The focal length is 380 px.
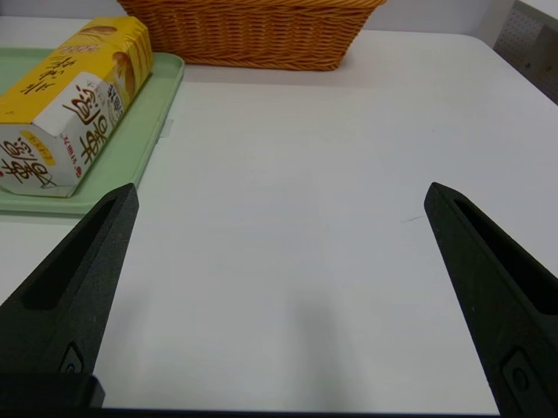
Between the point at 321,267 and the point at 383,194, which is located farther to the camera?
the point at 383,194

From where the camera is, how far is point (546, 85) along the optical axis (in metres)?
0.883

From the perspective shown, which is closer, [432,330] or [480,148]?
[432,330]

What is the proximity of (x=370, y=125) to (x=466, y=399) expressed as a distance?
25.2 cm

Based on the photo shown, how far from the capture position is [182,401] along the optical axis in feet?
0.558

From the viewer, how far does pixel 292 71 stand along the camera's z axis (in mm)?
451

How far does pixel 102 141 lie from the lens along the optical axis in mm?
287

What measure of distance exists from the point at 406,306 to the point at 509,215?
0.419 feet

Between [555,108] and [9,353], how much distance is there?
0.513 m

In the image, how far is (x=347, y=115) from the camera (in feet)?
1.249

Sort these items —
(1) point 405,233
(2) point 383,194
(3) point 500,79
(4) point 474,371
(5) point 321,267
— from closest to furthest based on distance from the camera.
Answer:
1. (4) point 474,371
2. (5) point 321,267
3. (1) point 405,233
4. (2) point 383,194
5. (3) point 500,79

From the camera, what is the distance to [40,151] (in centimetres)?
22.9

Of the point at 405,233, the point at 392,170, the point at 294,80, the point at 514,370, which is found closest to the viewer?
the point at 514,370

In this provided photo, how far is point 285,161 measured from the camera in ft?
1.032

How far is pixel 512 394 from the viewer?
7.9 centimetres

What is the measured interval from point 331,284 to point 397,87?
0.967 ft

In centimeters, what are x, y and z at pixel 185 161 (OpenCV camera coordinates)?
(-7.8, -3.9, 30.5)

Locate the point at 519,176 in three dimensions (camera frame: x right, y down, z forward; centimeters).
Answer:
(19.6, -2.6, 32.5)

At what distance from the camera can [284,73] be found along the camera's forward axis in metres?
0.444

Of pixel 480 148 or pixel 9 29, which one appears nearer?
pixel 480 148

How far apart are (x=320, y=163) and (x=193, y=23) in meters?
0.219

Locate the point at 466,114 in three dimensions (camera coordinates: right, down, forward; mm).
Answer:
(190, -96, 400)

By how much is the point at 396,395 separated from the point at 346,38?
35.9 cm
